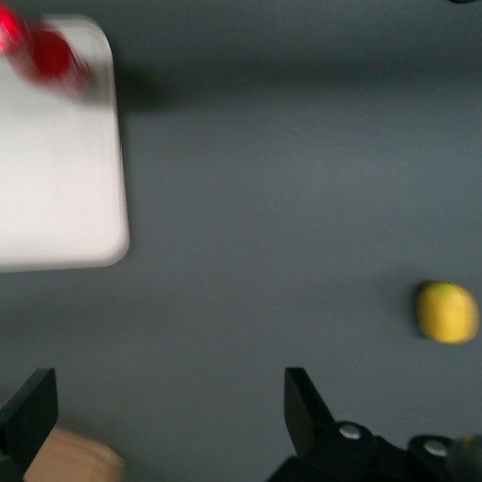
[request] Am I right that the lemon is wider than 0.062m?
[reply] Yep
[request] I'm trying to tell which is farther from the camera, the bottle or the lemon. Use a full sentence.
[reply] Of the bottle and the lemon, the one sitting further away is the lemon.
[request] What's the length of the vector from the bottle at column 36, row 50 to the lemon at column 445, row 311? Use a full sentence.
[reply] The actual distance between the bottle and the lemon is close to 0.509m.
